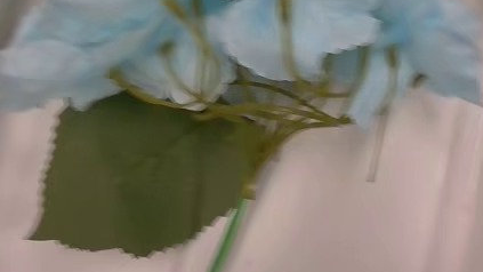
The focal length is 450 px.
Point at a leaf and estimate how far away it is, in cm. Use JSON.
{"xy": [128, 174], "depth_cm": 19.9}
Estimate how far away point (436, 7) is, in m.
0.17
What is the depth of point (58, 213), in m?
0.20
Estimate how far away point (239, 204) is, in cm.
20.7
